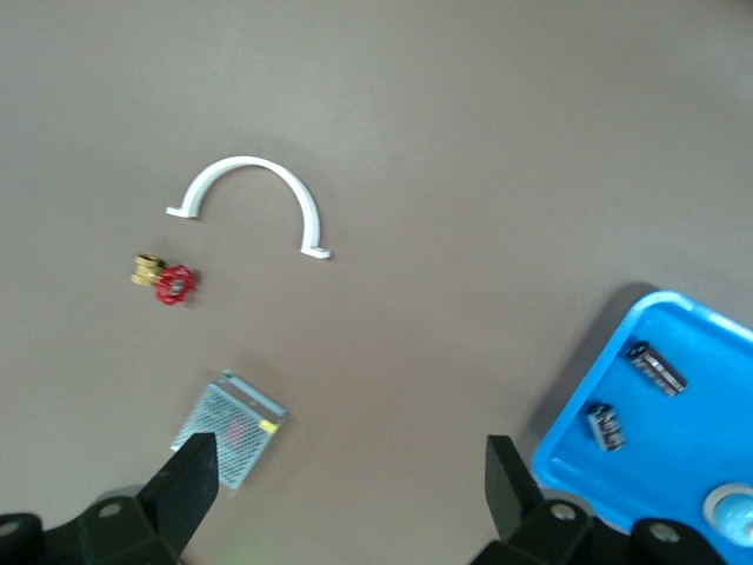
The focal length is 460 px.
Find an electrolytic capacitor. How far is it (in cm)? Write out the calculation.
Pixel: (644, 358)
Edge pixels: (632, 345), (679, 392)
Span in the image = sqrt((679 - 632)**2 + (392 - 345)**2) = 66 px
Real span ~ 6.9 cm
Distance from the camera = focal length * real span / span in the image = 460 * 6.9 / 66 = 48.1 cm
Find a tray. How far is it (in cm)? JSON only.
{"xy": [688, 440], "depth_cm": 52.6}
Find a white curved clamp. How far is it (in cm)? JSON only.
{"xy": [192, 200], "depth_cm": 54.3}
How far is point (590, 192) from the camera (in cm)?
49.9
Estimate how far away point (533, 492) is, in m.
0.116
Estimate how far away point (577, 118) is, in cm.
48.9
